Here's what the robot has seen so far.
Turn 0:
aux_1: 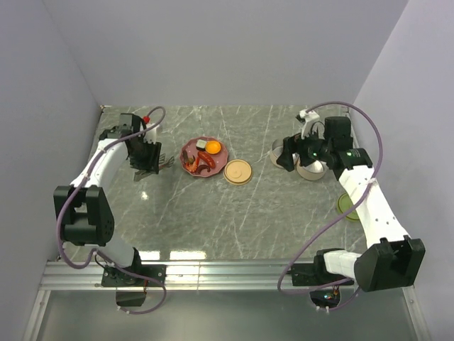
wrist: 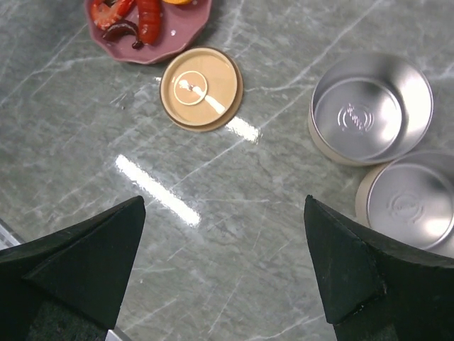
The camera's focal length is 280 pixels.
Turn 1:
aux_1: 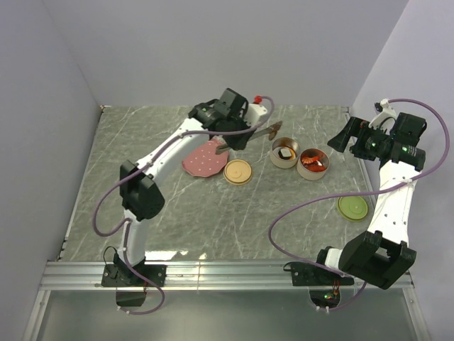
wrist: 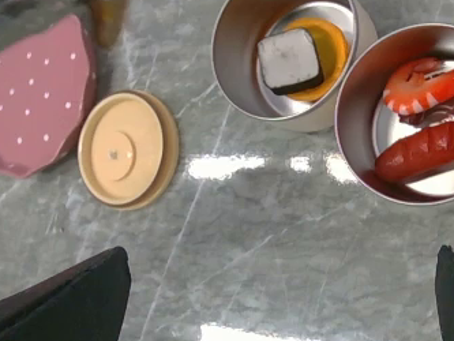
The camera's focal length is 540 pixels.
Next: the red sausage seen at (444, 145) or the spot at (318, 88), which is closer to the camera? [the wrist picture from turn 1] The red sausage seen at (444, 145).
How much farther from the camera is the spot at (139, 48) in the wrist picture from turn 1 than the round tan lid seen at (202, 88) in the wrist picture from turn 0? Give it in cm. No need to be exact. 17cm.
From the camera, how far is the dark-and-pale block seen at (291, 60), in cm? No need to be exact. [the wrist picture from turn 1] Approx. 39cm.
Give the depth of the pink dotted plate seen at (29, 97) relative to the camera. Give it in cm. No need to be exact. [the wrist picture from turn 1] Approx. 61cm.
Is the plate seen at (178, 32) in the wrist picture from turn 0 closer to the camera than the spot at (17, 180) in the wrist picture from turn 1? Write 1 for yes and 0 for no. 1
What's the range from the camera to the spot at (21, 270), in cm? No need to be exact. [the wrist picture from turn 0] Approx. 6cm.
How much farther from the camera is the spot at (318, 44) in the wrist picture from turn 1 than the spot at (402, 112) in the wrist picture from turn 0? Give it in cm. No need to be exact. 7cm.
